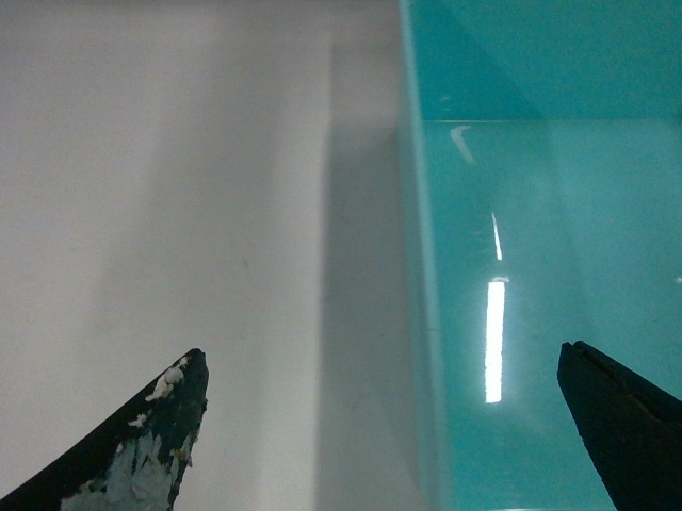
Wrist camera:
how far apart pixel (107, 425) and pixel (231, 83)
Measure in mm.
277 millimeters
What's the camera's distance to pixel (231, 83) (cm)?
29.8 centimeters
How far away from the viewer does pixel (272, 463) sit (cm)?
19.4 centimeters
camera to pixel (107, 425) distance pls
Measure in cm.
7.2 centimeters
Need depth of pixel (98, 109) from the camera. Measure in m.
0.290 meters
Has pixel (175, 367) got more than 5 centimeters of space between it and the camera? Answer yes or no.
Yes
